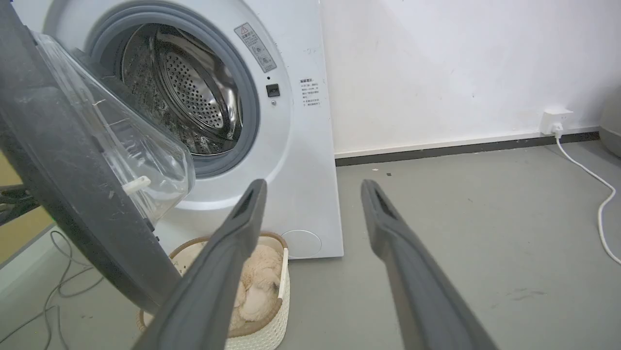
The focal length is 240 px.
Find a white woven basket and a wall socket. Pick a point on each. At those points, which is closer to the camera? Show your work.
White woven basket: pixel (259, 336), depth: about 42.5 cm
Wall socket: pixel (557, 114), depth: about 88.4 cm
Depths: 42.5 < 88.4
Closer to the camera: white woven basket
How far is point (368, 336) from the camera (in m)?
0.503
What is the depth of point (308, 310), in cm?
56.8
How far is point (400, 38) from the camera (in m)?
0.802
